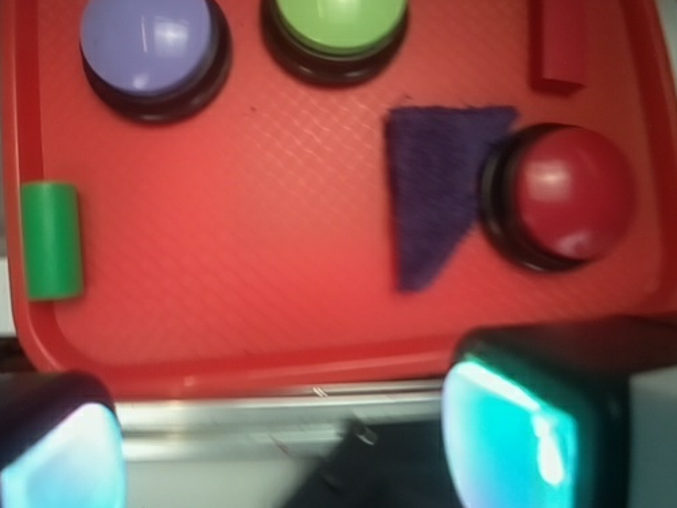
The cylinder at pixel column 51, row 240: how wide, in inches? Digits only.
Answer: 1
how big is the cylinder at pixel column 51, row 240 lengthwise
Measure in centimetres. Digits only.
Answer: 6
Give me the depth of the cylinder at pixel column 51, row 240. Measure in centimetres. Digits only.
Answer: 23
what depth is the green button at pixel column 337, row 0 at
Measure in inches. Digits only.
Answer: 9
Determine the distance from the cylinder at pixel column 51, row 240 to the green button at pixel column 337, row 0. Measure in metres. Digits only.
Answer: 0.20
